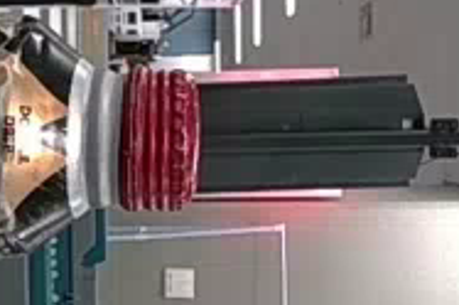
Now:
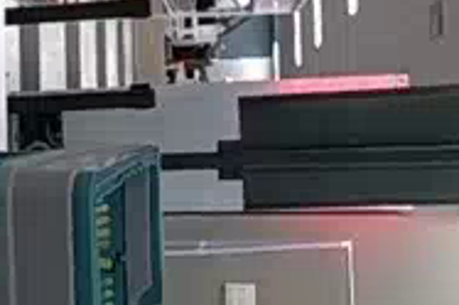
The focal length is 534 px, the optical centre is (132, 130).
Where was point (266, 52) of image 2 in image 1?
[207, 50]
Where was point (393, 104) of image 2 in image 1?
[325, 93]
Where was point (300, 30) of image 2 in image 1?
[241, 28]
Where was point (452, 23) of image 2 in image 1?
[380, 24]
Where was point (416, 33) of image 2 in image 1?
[347, 33]
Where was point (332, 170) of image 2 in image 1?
[267, 155]
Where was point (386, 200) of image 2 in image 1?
[316, 183]
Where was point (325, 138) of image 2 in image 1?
[261, 124]
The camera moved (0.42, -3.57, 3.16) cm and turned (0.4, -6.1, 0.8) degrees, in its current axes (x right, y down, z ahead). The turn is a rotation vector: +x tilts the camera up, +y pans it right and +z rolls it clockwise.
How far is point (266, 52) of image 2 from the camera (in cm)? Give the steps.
Same point in image 1: (207, 50)
Lens distortion: small
Without the rotation = (207, 50) rotated by (-0.4, 6.1, -0.8) degrees = (265, 51)
Disparity in x = 265 - 266 = -1 px, too small to triangulate
Estimated depth ~ 695.1 cm
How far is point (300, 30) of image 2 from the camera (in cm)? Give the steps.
Same point in image 1: (241, 28)
Lens distortion: small
Without the rotation = (241, 28) rotated by (-0.4, 6.1, -0.8) degrees = (300, 27)
Disparity in y = 27 - 30 = -3 px, too small to triangulate
Estimated depth ~ 656.8 cm
